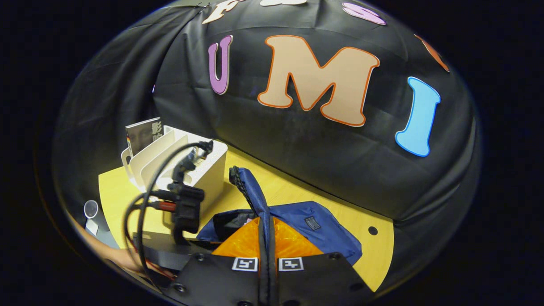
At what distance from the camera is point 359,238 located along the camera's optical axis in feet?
1.21

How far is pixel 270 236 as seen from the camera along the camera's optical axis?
3.69 inches

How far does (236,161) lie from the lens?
2.273ft

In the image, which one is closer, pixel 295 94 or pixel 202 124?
pixel 295 94

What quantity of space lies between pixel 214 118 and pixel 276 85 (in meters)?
0.40

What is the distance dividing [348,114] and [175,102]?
91.6 cm

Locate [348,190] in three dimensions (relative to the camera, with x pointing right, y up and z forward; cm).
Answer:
(32.6, -17.9, 52.1)

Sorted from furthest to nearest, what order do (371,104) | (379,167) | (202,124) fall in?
(202,124), (379,167), (371,104)

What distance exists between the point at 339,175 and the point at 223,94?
618mm

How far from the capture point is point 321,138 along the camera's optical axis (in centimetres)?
47.2

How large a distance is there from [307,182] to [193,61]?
0.93 m

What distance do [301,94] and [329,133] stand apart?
173mm

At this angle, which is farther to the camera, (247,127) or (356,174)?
(247,127)

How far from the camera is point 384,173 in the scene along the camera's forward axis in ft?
1.31

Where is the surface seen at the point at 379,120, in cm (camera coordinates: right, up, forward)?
(33.4, 11.7, 33.8)

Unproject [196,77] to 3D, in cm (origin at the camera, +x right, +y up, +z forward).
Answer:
(-39.5, 46.5, 58.1)

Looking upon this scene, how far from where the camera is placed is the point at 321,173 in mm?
550

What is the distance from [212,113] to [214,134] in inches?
5.71

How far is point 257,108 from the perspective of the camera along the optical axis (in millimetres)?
534

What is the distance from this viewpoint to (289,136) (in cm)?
53.1

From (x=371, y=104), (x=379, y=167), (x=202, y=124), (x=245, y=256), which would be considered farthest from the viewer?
(x=202, y=124)

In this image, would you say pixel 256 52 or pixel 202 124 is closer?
pixel 256 52

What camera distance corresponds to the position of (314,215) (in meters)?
0.39
